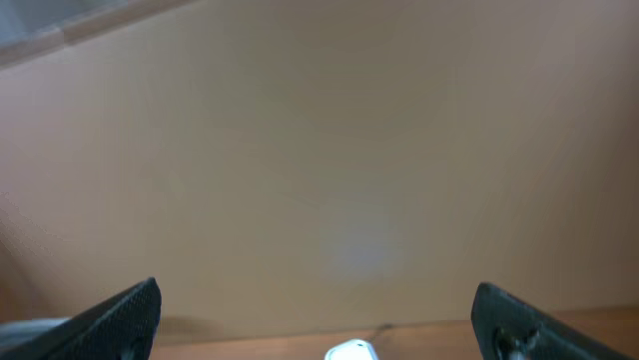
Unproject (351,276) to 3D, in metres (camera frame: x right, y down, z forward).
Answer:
(0.077, 0.210, 0.698)

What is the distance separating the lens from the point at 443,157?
0.557 m

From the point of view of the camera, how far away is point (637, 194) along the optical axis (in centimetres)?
53.7

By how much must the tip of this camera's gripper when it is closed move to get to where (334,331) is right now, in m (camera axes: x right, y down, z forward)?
(0.045, 0.330, 0.679)

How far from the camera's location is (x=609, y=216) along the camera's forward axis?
56.1 centimetres

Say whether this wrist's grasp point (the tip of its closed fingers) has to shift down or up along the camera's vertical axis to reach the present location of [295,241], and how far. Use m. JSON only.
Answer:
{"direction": "down", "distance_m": 0.096}

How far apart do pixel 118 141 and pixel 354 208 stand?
48.3 centimetres

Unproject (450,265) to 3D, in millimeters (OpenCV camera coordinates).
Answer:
(271, 174, 650)

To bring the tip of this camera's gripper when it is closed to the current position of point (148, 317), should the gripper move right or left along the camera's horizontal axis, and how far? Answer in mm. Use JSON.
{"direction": "left", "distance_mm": 46}

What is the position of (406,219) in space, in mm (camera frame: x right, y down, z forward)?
(173, 77, 619)

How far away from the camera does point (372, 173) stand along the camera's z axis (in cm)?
58.9

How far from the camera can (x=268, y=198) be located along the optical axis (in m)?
0.643

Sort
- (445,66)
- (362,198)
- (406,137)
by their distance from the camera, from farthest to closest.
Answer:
(362,198), (406,137), (445,66)

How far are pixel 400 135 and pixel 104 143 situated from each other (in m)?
0.574

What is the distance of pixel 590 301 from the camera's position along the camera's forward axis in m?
0.640

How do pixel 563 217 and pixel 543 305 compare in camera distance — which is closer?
pixel 563 217

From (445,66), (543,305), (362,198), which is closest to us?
(445,66)

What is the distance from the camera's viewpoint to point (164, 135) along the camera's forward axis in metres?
0.615

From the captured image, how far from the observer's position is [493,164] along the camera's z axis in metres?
0.550

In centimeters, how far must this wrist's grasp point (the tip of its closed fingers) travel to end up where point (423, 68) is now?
48.2

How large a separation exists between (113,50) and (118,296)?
24.42 inches

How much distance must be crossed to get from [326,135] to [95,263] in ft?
2.188

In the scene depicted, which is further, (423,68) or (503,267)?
(503,267)

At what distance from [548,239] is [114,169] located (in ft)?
2.828

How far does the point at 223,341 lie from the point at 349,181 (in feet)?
1.894

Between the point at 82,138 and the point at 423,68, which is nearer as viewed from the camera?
the point at 423,68

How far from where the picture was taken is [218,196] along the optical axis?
0.658 m
